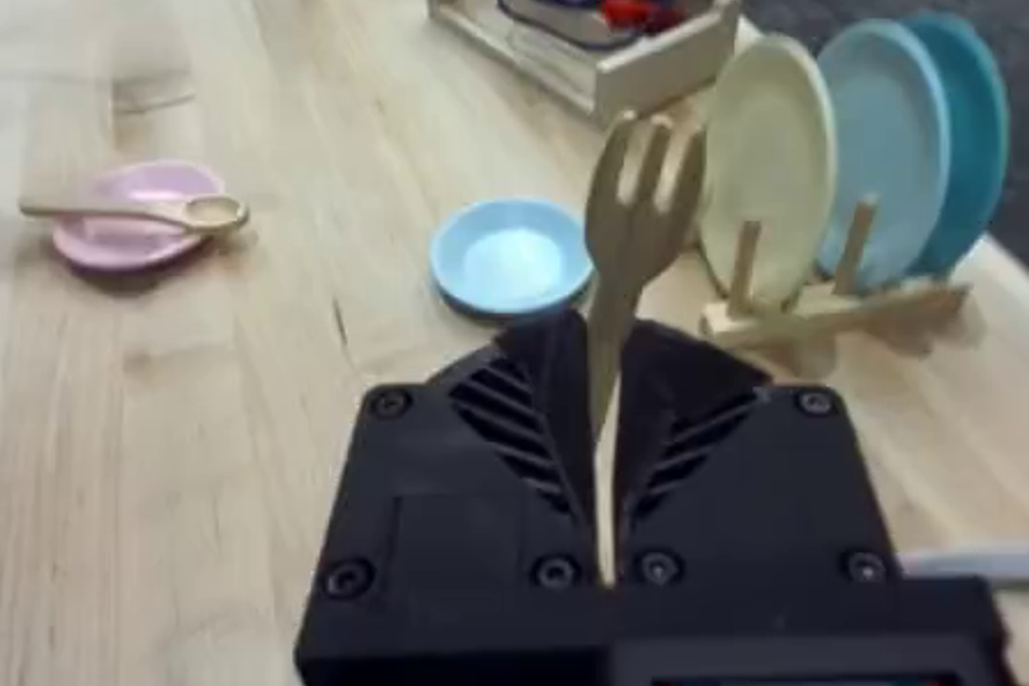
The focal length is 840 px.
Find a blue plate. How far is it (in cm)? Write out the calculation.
Pixel: (963, 56)
Opposite edges: (955, 16), (962, 260)
Size in the image = √((962 - 955)² + (260 - 16)²) = 244 px
Real size ≈ 9.8 cm
Depth = focal length · real size / size in the image = 840 · 9.8 / 244 = 33.7 cm
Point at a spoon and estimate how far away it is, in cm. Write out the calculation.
Pixel: (210, 215)
Opposite edges: (26, 215), (247, 215)
Size in the image = 247 - 26 = 221 px
Real size ≈ 10.8 cm
Depth = focal length · real size / size in the image = 840 · 10.8 / 221 = 41.0 cm
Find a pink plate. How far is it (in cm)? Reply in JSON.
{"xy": [104, 242], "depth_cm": 40.4}
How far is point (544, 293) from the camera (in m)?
0.384
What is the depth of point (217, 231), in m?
0.402
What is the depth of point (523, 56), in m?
0.531
